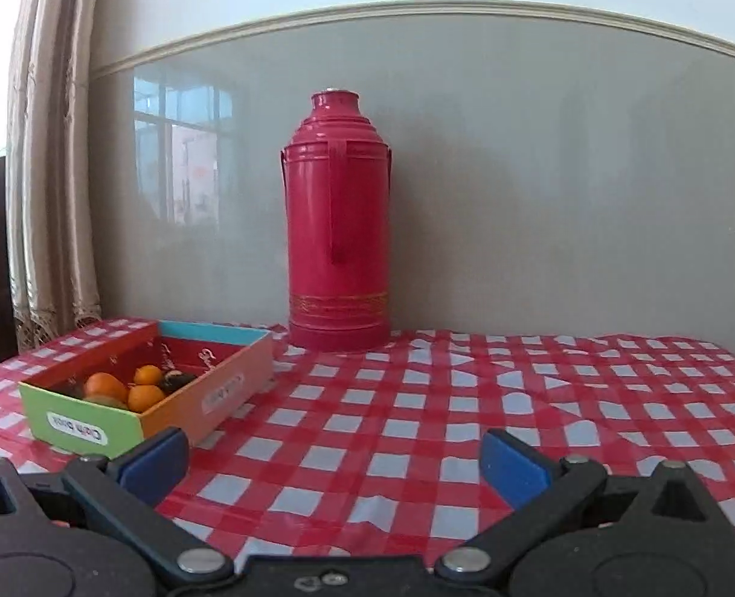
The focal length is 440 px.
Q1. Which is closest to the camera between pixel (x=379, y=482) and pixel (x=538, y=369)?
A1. pixel (x=379, y=482)

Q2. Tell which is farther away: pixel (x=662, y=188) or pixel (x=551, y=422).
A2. pixel (x=662, y=188)

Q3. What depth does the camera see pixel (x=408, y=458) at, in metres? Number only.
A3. 0.318

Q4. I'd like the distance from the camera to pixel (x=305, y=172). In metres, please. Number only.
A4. 0.526

